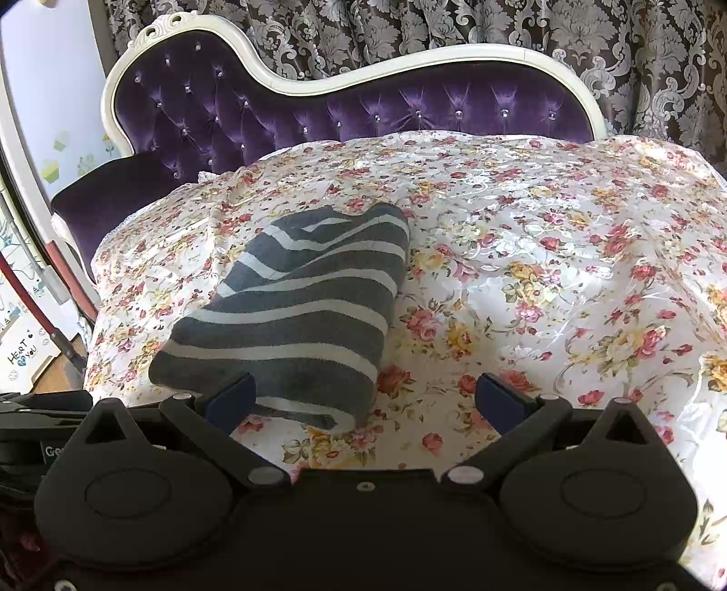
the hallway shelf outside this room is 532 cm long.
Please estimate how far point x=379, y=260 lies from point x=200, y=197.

Measured point to point, point x=379, y=260 and point x=200, y=197 are 0.539 metres apart.

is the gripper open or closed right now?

it's open

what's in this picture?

a robot gripper is in front of a bed with a floral cover, a folded gray and white striped cloth on it, and a purple tufted headboard behind.

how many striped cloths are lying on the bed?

there's one striped cloth on the bed.

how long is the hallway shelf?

532 cm

